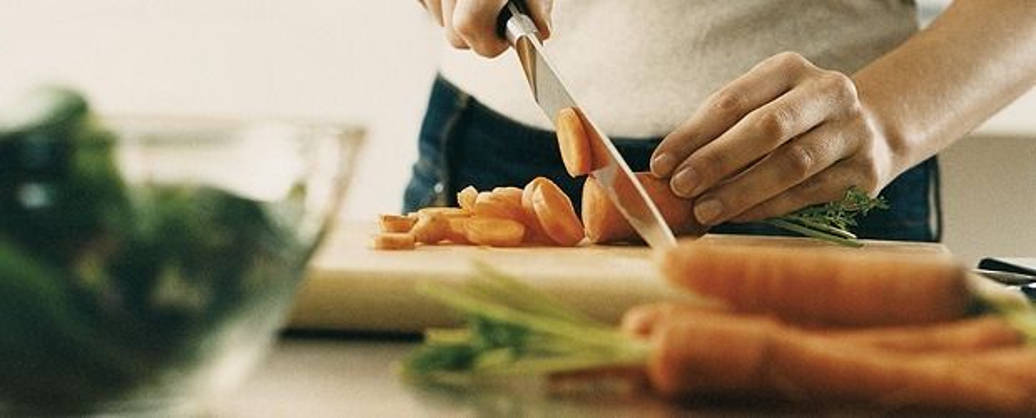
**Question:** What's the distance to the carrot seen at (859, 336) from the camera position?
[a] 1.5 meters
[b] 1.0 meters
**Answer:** b

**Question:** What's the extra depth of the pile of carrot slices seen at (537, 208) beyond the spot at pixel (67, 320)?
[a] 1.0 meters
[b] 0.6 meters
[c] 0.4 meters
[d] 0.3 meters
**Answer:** b

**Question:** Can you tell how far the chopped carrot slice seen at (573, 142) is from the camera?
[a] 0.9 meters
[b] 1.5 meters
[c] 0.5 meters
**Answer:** b

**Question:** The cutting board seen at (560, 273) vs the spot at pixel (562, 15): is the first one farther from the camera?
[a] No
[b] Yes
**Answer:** a

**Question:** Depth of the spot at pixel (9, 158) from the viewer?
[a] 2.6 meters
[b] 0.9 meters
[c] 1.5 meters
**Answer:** b

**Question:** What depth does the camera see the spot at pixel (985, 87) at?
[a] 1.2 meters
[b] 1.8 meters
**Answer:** b

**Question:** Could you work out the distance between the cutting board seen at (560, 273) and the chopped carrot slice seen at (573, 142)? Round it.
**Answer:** 0.3 meters

